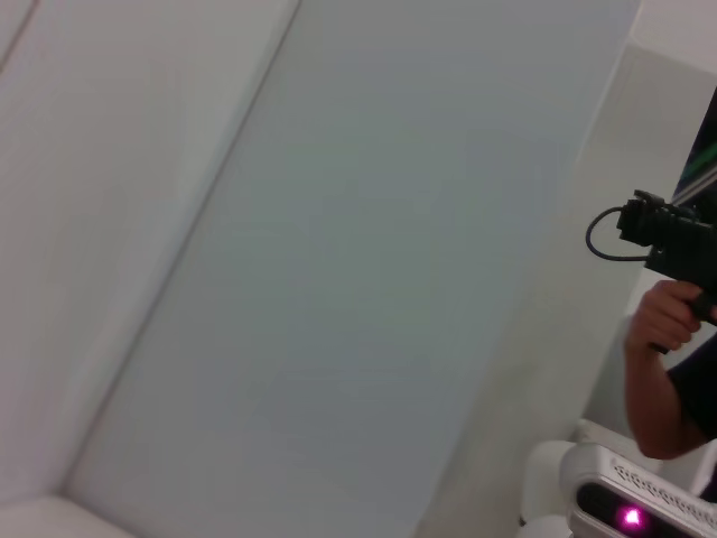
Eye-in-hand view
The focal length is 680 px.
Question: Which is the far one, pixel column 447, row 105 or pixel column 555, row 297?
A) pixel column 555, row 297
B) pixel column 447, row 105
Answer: A

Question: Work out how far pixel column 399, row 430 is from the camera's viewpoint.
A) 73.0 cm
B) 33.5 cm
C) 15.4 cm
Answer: A

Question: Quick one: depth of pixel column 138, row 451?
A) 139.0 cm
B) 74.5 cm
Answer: B

